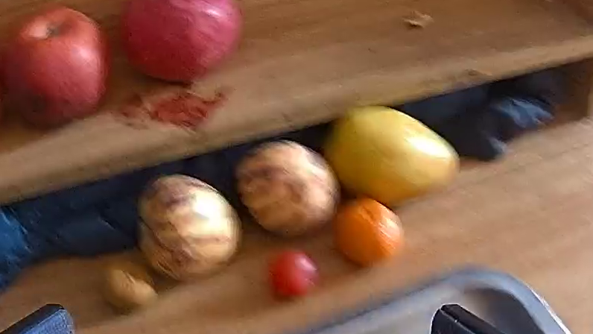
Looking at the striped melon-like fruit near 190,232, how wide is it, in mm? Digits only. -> 52
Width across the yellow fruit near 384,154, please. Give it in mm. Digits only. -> 49
